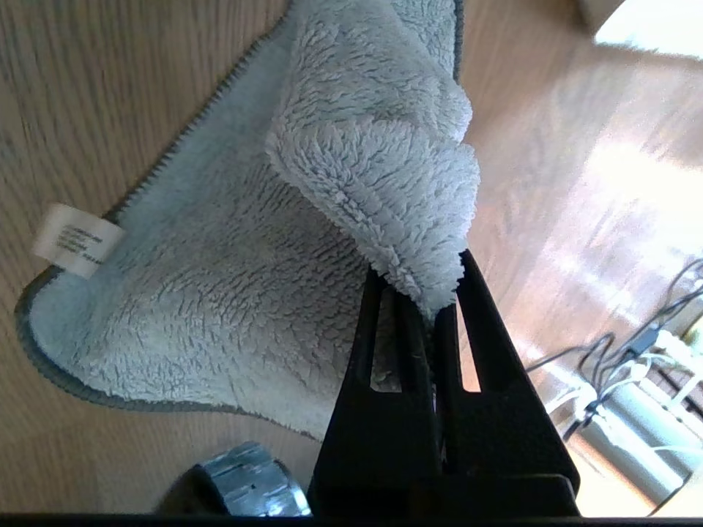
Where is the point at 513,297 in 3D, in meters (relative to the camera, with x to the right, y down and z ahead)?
(0.206, 0.043, 0.591)

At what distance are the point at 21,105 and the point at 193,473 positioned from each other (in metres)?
0.31

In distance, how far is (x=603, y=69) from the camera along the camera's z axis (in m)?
0.42

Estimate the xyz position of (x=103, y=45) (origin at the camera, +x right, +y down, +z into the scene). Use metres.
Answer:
(-0.105, -0.092, 0.208)

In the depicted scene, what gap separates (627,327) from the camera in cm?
103.2

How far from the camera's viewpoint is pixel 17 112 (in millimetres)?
204

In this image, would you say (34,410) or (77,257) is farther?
(34,410)

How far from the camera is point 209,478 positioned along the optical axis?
376mm

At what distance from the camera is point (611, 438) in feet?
3.94

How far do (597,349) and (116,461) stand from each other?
93.6 cm

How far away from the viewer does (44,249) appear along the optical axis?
243 millimetres

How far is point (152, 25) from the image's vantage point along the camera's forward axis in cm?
21.4

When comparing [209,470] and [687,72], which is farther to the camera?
[687,72]

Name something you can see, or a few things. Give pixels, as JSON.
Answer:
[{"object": "cloth", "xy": [217, 278]}]

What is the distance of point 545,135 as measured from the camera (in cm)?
42.7

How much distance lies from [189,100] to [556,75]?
301 millimetres

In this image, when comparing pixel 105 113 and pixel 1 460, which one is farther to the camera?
pixel 1 460

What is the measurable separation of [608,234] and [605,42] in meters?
0.33
